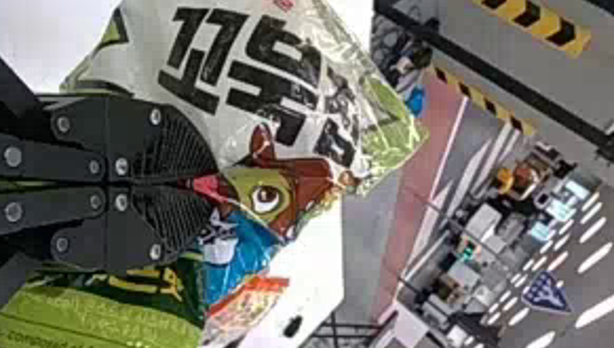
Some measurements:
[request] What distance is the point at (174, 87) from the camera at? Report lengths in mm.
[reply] About 232 mm from the camera.
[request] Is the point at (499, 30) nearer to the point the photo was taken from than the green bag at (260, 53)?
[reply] No.
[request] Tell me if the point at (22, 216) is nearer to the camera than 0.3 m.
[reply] Yes.
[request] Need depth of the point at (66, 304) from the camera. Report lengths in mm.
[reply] Around 213 mm.
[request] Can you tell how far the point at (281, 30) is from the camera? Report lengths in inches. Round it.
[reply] Its depth is about 10 in.
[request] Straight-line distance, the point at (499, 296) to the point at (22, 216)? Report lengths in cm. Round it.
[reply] They're about 1023 cm apart.
